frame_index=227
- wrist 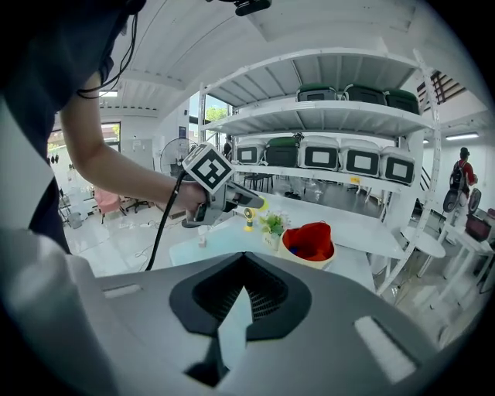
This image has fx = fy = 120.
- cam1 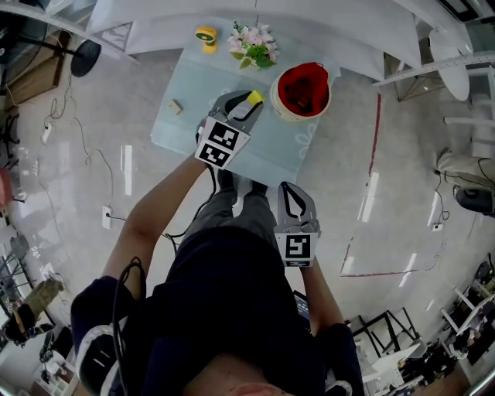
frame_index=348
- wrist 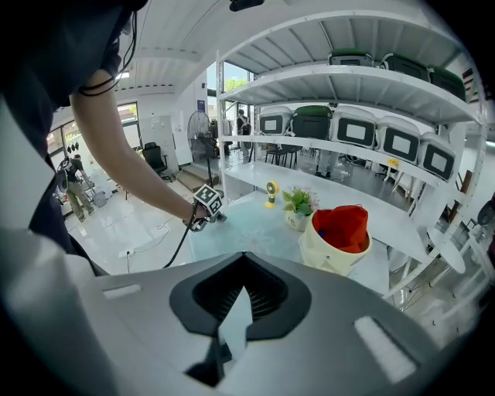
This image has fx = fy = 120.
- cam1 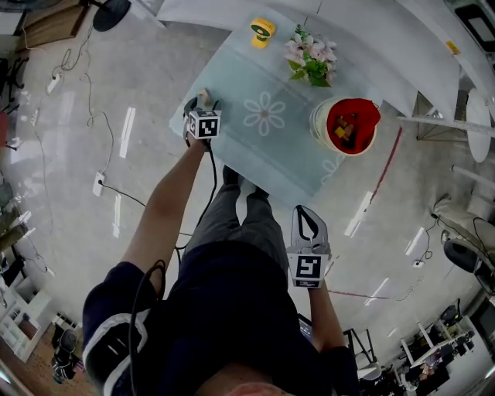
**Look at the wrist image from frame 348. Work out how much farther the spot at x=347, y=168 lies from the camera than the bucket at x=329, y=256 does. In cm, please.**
That's about 281.1 cm.

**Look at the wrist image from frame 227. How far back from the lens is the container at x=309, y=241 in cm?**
37.1 cm or so.

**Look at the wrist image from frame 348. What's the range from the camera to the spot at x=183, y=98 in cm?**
Maybe 290.8 cm.

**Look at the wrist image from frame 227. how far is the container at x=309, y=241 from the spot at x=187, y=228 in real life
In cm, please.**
roughly 197.9 cm

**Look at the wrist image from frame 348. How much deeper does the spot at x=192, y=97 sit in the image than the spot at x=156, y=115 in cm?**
Roughly 61.4 cm.

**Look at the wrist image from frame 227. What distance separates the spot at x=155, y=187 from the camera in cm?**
It's 19.0 cm away.

